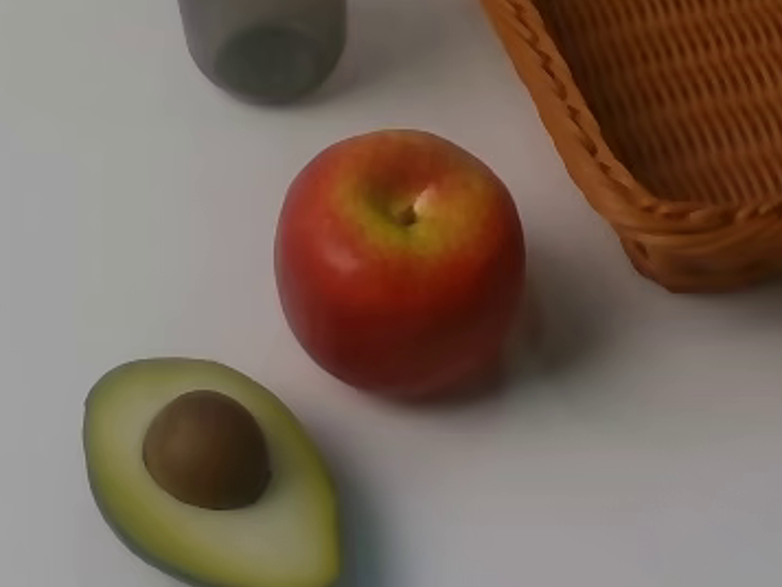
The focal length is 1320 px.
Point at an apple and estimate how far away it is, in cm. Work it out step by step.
Location: (397, 242)
Edges: (399, 130), (399, 397)
Size in the image = 397 − 130 = 267 px
Actual size ≈ 8.2 cm
Distance from the camera = focal length × actual size / size in the image = 1320 × 8.2 / 267 = 40.5 cm
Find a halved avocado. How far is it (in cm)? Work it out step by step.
Location: (253, 522)
Edges: (88, 479), (329, 479)
Size in the image = 329 − 88 = 241 px
Actual size ≈ 6.7 cm
Distance from the camera = focal length × actual size / size in the image = 1320 × 6.7 / 241 = 36.7 cm
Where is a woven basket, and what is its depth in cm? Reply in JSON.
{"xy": [778, 22], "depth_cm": 51.8}
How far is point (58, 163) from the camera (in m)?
0.489
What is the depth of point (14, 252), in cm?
46.2
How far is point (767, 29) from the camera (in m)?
0.517
